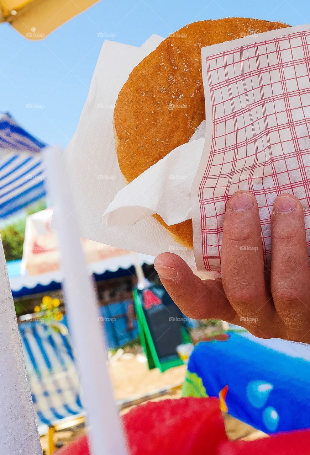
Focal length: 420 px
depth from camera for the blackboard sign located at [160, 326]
458.3 centimeters.
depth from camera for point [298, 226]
92.5 centimeters.
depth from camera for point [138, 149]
104.7 centimeters.
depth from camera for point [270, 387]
158.4 centimeters.
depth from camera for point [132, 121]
104.9 centimeters.
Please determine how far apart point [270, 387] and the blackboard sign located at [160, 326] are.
306.1 centimeters.
